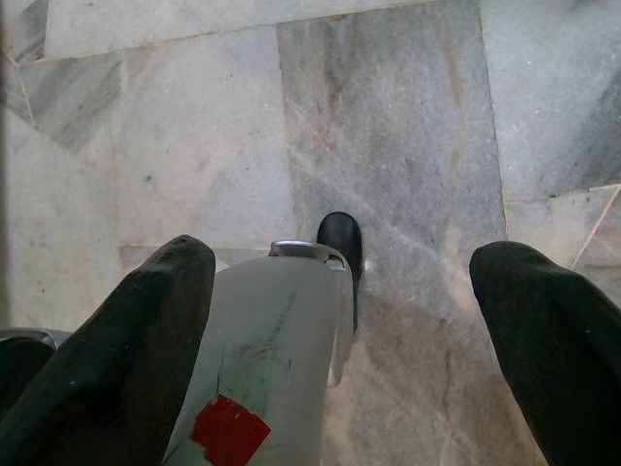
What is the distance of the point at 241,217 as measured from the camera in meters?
0.66

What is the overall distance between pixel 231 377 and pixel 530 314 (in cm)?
8.5

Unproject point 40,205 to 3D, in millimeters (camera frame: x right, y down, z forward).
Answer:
(-498, -51, 728)

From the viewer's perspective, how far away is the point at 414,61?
0.61 m

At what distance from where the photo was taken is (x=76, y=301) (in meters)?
0.72

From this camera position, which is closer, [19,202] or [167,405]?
[167,405]

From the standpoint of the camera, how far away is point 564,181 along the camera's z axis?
58.3cm

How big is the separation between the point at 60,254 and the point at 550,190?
0.83 meters

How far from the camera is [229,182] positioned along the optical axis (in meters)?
0.66

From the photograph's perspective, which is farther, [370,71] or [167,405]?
[370,71]

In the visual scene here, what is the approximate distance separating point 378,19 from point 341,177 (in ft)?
0.84

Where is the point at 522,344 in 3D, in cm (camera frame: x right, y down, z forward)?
(4.2, 2.2, 7.9)

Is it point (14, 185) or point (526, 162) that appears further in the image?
point (14, 185)

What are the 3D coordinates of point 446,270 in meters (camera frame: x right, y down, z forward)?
(0.210, 0.058, 0.609)

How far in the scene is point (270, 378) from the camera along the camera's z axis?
0.411ft

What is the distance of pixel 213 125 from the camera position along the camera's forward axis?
2.183 ft

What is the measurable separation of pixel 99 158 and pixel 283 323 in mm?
684

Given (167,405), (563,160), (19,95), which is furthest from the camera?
(19,95)

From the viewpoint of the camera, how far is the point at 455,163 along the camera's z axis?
1.980ft

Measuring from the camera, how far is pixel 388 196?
61.9cm

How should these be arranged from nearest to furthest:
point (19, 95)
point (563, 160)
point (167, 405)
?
point (167, 405) < point (563, 160) < point (19, 95)

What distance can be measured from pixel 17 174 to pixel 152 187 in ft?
0.92

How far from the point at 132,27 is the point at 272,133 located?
32.4 cm
